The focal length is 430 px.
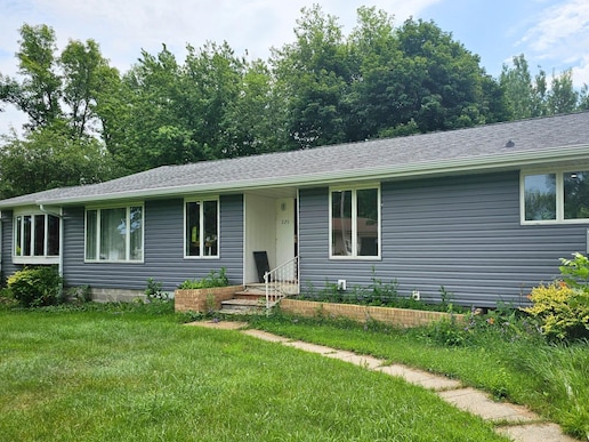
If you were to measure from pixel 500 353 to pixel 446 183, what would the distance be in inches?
130

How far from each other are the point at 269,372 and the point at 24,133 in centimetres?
2930

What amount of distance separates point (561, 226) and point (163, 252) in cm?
832

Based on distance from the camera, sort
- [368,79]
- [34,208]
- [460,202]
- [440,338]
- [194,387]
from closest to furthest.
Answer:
[194,387] → [440,338] → [460,202] → [34,208] → [368,79]

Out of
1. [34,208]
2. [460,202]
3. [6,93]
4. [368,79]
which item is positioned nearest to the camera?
[460,202]

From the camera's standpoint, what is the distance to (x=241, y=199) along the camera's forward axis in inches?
378

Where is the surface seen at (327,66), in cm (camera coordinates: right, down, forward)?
(176, -817, 2329)

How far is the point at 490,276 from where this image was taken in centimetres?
674

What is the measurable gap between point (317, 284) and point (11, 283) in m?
7.81

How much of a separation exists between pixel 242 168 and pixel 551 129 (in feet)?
22.9

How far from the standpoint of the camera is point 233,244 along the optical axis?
9.63 metres

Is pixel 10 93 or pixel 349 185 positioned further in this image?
pixel 10 93

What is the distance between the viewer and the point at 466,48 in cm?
2057

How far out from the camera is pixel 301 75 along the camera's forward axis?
76.5ft

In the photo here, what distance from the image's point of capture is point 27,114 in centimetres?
3028

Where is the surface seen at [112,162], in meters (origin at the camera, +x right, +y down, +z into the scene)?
(-9.45, -3.01, 23.43)

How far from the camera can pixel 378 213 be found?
26.1ft

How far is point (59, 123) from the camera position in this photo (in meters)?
27.7

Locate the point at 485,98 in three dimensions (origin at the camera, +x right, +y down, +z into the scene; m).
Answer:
(8.83, -5.62, 19.70)

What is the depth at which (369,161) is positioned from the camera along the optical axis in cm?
841

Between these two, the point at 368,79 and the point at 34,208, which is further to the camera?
the point at 368,79

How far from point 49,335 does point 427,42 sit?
18899mm

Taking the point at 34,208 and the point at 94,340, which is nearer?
the point at 94,340
